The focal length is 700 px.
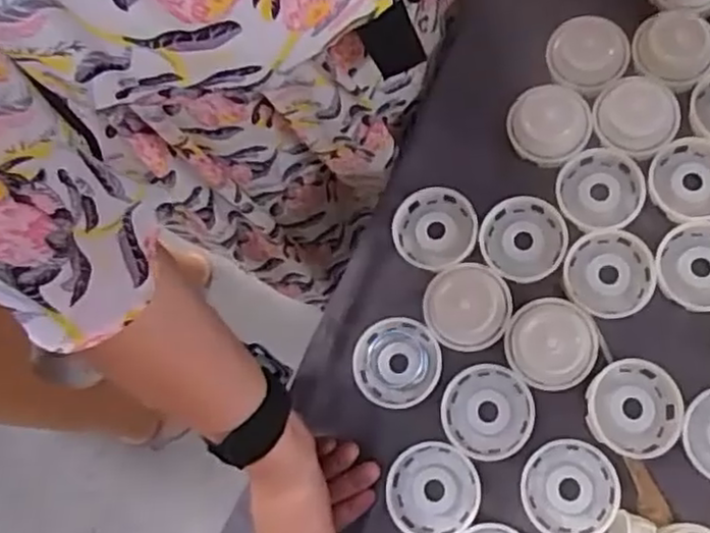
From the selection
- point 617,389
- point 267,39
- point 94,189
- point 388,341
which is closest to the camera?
point 267,39

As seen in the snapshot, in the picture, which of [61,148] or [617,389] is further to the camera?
[617,389]

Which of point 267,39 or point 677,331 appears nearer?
point 267,39

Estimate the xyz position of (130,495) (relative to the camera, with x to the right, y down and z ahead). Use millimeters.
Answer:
(-345, 357, 1162)

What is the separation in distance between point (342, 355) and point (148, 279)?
19.5cm

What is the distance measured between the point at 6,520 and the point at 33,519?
0.035 m

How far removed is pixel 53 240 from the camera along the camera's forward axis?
0.317 metres

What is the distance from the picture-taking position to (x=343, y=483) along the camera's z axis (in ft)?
1.575

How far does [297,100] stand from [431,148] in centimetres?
13.1

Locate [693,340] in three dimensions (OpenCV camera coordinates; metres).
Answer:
(0.231, 0.051, 0.458)

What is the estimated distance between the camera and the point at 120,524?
114.5 centimetres

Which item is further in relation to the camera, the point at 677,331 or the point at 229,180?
the point at 229,180

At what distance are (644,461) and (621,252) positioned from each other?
142 millimetres

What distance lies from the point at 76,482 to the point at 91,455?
4.5cm

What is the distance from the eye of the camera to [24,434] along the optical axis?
3.855 ft

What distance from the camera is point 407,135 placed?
1.877ft

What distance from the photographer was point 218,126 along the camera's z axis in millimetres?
476

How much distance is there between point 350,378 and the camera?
507mm

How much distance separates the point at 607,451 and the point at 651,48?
29.0cm

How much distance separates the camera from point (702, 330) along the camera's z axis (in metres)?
0.457

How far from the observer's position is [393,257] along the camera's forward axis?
526 millimetres

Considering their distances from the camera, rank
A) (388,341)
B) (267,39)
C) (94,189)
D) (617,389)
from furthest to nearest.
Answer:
1. (388,341)
2. (617,389)
3. (94,189)
4. (267,39)

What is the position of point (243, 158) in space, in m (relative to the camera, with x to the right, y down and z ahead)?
(-0.079, -0.079, 0.514)
